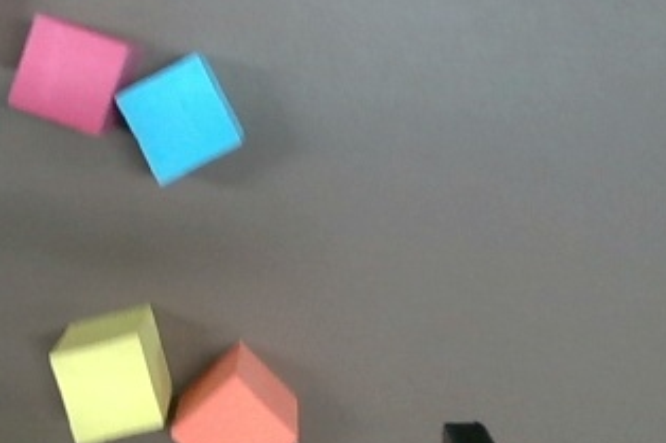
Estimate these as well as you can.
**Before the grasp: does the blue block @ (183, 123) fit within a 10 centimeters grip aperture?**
yes

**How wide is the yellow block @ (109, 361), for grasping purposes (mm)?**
72 millimeters

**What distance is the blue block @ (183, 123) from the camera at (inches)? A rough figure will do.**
20 inches

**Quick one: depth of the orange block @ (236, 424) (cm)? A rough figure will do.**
52 centimeters

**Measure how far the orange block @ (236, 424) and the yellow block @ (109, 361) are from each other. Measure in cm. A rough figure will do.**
9 centimeters

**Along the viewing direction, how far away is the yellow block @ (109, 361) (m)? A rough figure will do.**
0.52 meters

